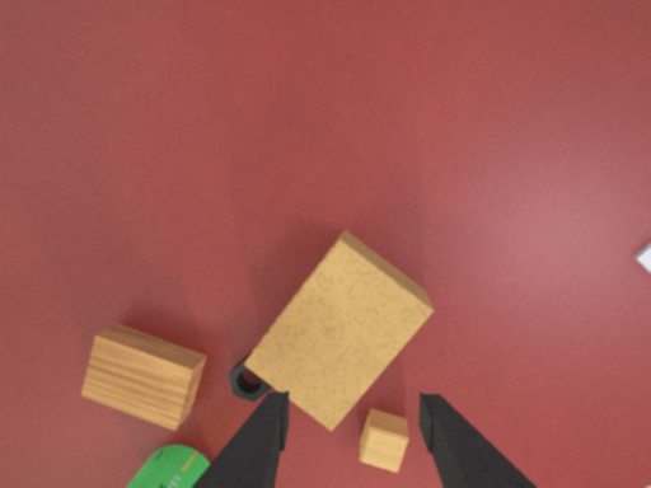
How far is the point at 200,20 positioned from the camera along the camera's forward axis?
273 mm

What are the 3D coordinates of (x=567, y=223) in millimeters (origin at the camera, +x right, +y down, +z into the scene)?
(147, -13, 266)

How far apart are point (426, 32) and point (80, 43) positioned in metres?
0.22

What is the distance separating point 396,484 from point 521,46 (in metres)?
0.29

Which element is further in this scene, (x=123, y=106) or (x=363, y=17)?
(x=123, y=106)

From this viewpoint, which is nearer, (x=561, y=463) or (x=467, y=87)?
(x=467, y=87)

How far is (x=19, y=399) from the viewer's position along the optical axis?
12.92 inches

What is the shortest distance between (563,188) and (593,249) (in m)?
0.04

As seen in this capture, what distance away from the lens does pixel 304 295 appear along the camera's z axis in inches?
9.61

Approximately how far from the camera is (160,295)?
0.30 metres

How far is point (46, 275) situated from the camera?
310 millimetres

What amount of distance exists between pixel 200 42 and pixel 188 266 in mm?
144

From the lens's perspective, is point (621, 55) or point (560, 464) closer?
point (621, 55)

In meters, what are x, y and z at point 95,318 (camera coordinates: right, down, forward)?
(-0.162, 0.053, 0.311)

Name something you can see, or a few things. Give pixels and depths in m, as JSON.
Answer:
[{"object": "box", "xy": [340, 331], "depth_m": 0.245}, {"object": "nut", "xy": [244, 385], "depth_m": 0.299}, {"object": "cube", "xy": [384, 440], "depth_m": 0.273}, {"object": "block", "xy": [143, 375], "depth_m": 0.287}]

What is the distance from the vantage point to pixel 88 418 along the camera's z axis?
0.32 metres

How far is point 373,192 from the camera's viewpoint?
10.88 inches

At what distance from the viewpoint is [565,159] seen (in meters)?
0.26
